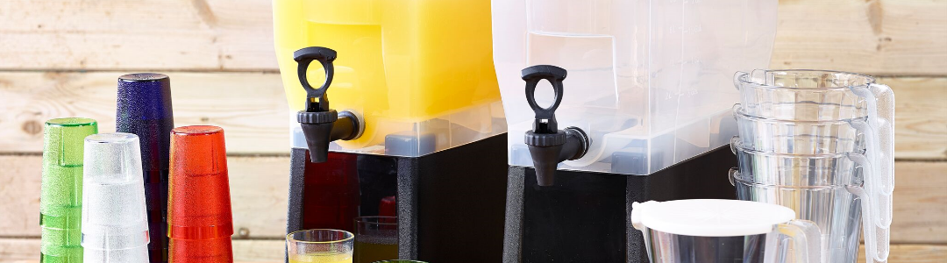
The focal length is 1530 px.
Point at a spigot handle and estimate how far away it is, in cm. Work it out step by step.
Pixel: (557, 88)
Edge pixels: (543, 65), (545, 132)
Span in pixels = sqrt((545 - 543)^2 + (132 - 65)^2) = 67 px
True span: about 5.9 cm
Depth = focal length * true span / span in pixels = 1530 * 5.9 / 67 = 134.7 cm
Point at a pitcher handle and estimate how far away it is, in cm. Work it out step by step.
Pixel: (882, 131)
Edge pixels: (875, 83), (888, 194)
Span in pixels = sqrt((888 - 875)^2 + (194 - 83)^2) = 112 px
True span: about 10.0 cm
Depth = focal length * true span / span in pixels = 1530 * 10.0 / 112 = 136.6 cm
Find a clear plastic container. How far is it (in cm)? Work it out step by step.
Pixel: (801, 134)
Edge pixels: (740, 131), (873, 138)
Span in pixels = sqrt((873 - 740)^2 + (138 - 131)^2) = 133 px
True span: about 12.2 cm
Depth = focal length * true span / span in pixels = 1530 * 12.2 / 133 = 140.3 cm
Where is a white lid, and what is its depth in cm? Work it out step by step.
Pixel: (709, 217)
Edge pixels: (631, 216), (794, 217)
Span in pixels = sqrt((794 - 631)^2 + (217 - 216)^2) = 163 px
True span: about 13.3 cm
Depth = focal length * true span / span in pixels = 1530 * 13.3 / 163 = 124.8 cm
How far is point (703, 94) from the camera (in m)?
1.53
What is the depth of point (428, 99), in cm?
153.1
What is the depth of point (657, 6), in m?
1.40
